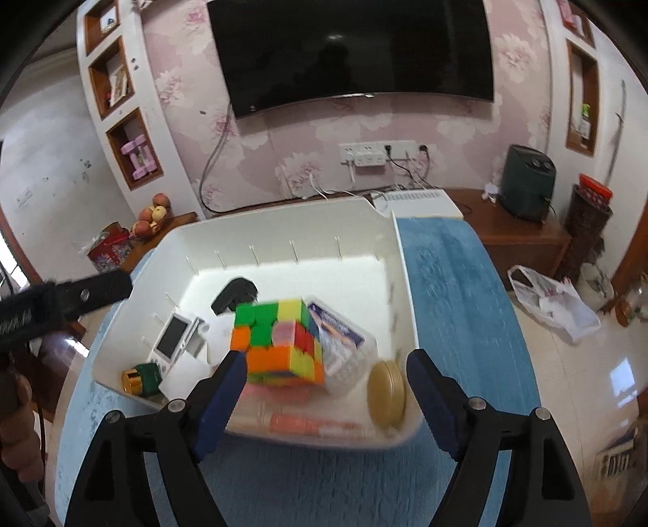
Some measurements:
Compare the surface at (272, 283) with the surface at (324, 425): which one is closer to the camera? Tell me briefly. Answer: Looks like the surface at (324, 425).
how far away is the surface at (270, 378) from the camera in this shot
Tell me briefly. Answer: Maybe 16.1cm.
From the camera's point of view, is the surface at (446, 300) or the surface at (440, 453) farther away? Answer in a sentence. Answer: It would be the surface at (446, 300).
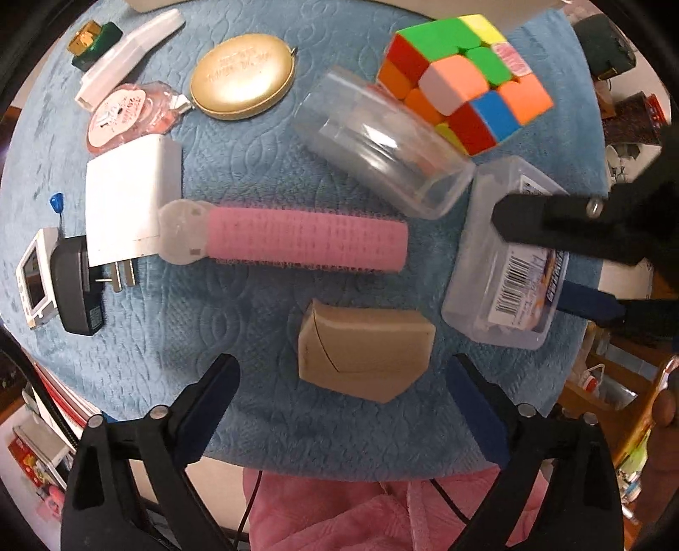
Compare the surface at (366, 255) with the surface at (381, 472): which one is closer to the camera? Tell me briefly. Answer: Looks like the surface at (366, 255).
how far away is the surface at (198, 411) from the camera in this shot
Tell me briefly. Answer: Maybe 7.3cm.
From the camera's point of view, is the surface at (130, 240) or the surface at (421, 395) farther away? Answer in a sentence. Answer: It would be the surface at (421, 395).
